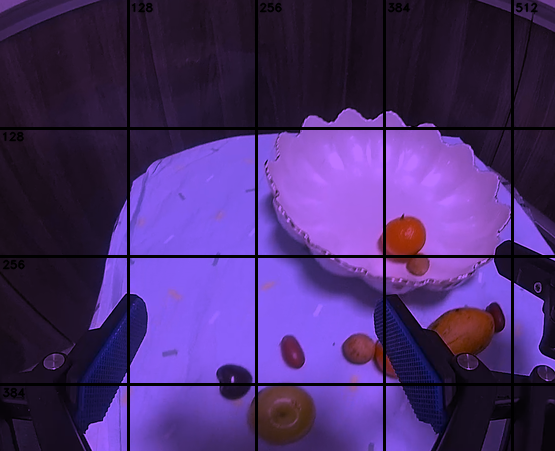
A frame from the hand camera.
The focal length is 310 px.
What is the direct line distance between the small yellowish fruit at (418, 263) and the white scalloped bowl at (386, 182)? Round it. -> 15 cm.
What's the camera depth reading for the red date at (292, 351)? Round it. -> 25 cm.
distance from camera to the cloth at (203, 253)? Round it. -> 33 cm.
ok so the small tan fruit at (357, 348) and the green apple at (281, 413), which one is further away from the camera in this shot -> The small tan fruit.
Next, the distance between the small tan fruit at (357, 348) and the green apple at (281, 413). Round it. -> 9 cm.
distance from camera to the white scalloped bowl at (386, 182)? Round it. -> 41 cm.
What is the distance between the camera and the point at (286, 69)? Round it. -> 56 cm.
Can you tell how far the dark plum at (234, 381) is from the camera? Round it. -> 22 cm.
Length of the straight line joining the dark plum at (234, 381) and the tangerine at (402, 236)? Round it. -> 21 cm.
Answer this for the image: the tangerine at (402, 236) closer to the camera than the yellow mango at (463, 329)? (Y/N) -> N.
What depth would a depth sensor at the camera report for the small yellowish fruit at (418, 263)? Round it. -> 29 cm.
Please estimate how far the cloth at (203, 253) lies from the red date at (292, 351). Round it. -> 15 cm.
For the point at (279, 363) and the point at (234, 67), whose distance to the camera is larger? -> The point at (234, 67).
